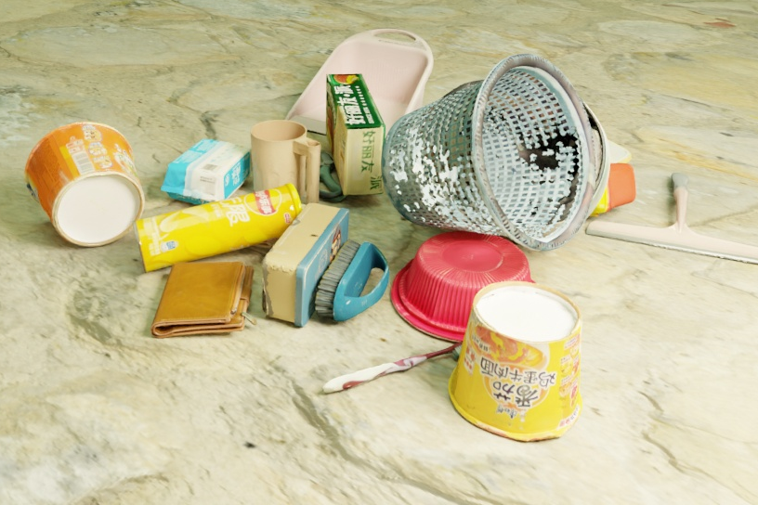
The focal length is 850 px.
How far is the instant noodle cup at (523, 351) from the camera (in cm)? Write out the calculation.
Edges: (517, 281), (517, 440)
Actual size across the line of sight ≈ 16.3 cm
Size in the image = 440 - 281 = 159 px
Depth = focal length × actual size / size in the image = 850 × 16.3 / 159 = 87.1 cm
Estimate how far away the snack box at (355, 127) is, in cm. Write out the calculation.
Edges: (355, 73), (355, 195)
Actual size across the line of sight ≈ 19.1 cm
Size in the image = 195 - 73 = 122 px
Depth = focal length × actual size / size in the image = 850 × 19.1 / 122 = 133.1 cm
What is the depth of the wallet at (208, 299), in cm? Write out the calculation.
Edges: (160, 299), (250, 299)
Actual size across the line of sight ≈ 10.7 cm
Size in the image = 250 - 160 = 90 px
Depth = focal length × actual size / size in the image = 850 × 10.7 / 90 = 101.1 cm
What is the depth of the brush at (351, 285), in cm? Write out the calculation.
Edges: (350, 240), (350, 318)
Actual size across the line of sight ≈ 9.5 cm
Size in the image = 318 - 240 = 78 px
Depth = focal length × actual size / size in the image = 850 × 9.5 / 78 = 103.5 cm
